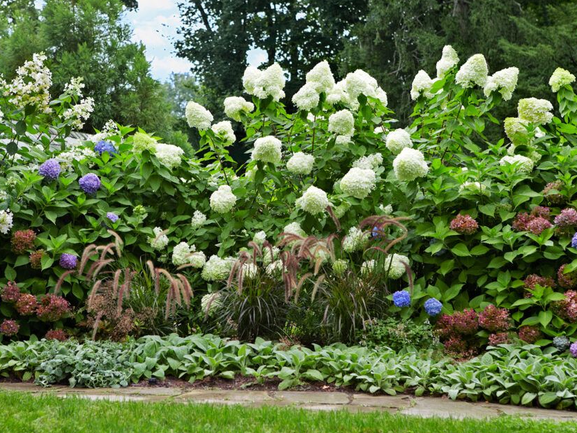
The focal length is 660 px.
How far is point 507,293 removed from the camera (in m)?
4.67

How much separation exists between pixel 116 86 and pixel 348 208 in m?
9.60

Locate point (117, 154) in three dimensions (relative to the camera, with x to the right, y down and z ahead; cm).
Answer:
(-146, -53, 561)

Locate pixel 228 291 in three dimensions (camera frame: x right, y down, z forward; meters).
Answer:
(-0.43, 0.54, 4.72)

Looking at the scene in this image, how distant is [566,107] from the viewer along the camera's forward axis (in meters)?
5.60

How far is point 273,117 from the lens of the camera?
5.56 metres

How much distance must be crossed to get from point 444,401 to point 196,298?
2258mm

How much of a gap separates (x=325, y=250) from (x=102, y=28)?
1088 cm

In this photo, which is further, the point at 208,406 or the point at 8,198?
the point at 8,198

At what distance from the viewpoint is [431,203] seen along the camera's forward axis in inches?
200

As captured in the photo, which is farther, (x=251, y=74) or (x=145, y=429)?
(x=251, y=74)

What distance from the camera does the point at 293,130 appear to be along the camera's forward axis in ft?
18.7

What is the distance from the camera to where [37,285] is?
15.5 feet

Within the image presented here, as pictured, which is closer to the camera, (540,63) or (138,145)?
(138,145)

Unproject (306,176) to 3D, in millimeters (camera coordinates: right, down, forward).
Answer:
(156, -338, 5636)

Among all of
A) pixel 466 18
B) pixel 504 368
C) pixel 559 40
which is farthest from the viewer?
pixel 466 18

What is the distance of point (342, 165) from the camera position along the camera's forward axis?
5.54 metres

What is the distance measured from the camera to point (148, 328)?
4540 millimetres

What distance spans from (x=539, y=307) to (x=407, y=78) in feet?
37.7

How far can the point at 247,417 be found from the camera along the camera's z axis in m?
2.95

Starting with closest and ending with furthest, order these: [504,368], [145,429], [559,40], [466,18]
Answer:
[145,429] → [504,368] → [559,40] → [466,18]

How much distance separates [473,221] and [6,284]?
11.0ft

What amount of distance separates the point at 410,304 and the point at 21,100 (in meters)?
3.32
